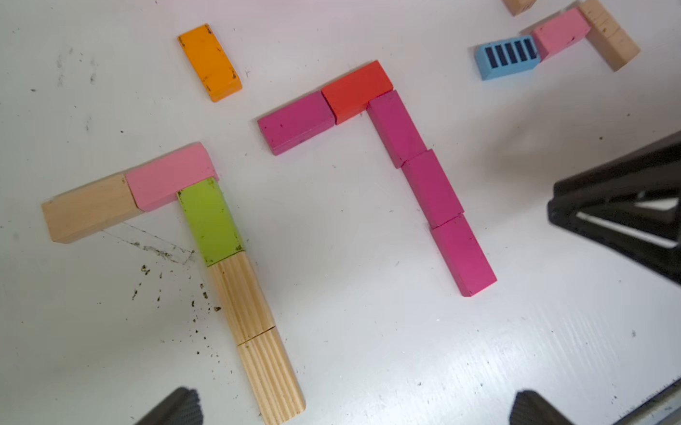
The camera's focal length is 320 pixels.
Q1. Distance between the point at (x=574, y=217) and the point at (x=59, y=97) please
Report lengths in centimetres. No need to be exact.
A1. 39 cm

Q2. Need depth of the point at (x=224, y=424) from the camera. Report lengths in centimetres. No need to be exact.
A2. 23 cm

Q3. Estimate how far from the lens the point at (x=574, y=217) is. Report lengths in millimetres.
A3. 187 mm

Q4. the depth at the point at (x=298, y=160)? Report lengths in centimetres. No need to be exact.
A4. 28 cm

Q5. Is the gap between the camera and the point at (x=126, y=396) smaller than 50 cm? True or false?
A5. true

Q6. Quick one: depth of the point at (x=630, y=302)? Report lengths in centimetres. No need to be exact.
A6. 27 cm

